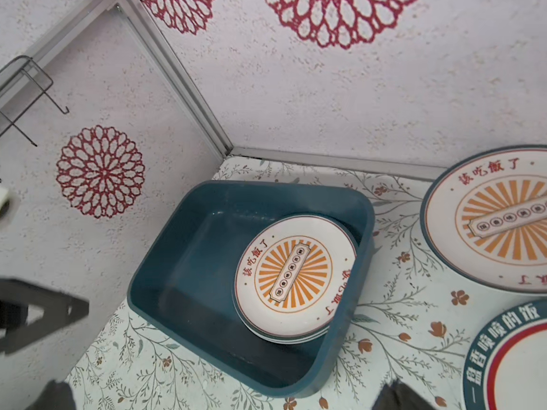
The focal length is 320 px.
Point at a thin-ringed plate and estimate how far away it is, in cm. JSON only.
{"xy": [297, 261], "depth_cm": 45.0}
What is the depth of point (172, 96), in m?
0.690
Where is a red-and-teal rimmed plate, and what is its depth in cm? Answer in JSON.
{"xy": [537, 219], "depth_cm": 33.3}
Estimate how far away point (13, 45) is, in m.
0.498
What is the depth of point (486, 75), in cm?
34.2
